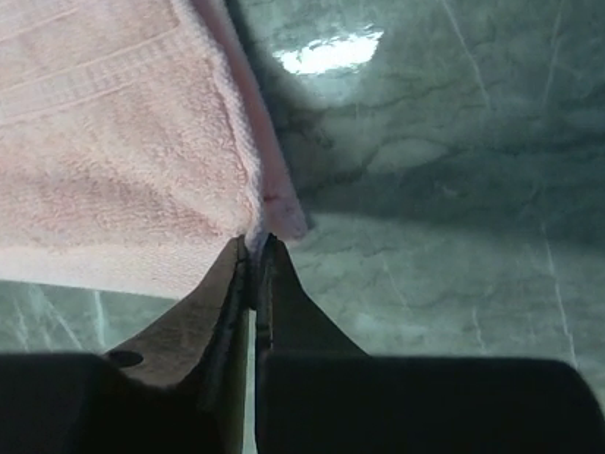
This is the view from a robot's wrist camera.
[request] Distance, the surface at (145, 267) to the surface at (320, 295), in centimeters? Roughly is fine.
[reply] 6cm
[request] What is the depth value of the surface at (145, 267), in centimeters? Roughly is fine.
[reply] 20cm
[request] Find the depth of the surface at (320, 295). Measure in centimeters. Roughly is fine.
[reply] 18cm
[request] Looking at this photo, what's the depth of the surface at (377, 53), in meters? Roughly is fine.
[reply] 0.13m
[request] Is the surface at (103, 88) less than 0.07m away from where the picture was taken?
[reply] No
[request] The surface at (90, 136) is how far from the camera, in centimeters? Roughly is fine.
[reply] 18cm
